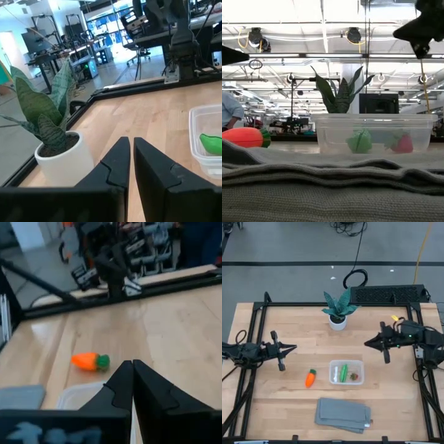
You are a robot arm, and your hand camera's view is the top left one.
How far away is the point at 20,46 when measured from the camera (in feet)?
17.729

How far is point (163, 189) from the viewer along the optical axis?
0.061 metres

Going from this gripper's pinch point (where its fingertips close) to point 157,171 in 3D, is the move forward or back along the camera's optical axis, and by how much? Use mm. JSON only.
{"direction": "back", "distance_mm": 42}

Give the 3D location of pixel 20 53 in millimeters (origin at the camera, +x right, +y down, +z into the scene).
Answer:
(-2462, -1561, 5435)

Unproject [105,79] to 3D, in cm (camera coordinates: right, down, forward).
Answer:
(-12.0, -71.9, 463.8)

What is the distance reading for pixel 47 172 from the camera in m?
0.373

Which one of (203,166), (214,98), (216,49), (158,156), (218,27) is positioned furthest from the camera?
(218,27)

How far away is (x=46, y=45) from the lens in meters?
4.608

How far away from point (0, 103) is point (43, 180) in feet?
18.147

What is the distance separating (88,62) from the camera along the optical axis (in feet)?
16.672

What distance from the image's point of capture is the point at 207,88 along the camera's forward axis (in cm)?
62.9

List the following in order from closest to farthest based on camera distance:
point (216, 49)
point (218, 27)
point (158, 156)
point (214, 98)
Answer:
1. point (158, 156)
2. point (214, 98)
3. point (216, 49)
4. point (218, 27)

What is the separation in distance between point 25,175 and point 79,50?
191.53 inches

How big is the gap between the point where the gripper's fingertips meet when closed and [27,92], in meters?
0.231

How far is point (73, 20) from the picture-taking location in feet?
17.040

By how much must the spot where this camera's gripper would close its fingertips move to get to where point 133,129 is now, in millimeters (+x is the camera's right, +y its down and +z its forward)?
(49, 28, 414)

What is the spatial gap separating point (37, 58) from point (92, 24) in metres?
1.785

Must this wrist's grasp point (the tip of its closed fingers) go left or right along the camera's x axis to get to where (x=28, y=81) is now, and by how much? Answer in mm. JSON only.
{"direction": "left", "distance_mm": 134}

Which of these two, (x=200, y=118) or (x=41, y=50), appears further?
(x=41, y=50)

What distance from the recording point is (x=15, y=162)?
2525 millimetres

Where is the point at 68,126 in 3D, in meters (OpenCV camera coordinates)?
(-0.139, 0.049, 0.649)

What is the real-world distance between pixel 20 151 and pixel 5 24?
4020mm

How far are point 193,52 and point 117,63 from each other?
16.485 ft

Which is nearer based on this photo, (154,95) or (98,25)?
(154,95)

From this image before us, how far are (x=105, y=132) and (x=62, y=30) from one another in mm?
5230

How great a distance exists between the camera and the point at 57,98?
0.379 metres

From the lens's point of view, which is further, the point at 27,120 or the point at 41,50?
the point at 41,50
